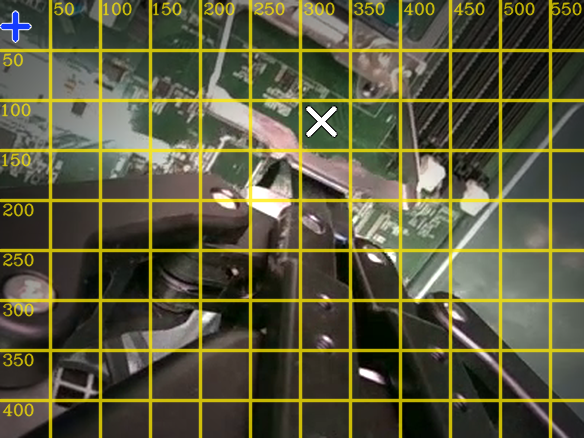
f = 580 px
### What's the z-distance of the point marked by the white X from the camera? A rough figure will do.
It's roughly 20 centimetres from the lens.

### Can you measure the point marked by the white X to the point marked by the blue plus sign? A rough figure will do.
Approximately 10 centimetres.

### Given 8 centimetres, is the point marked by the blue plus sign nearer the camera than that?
No.

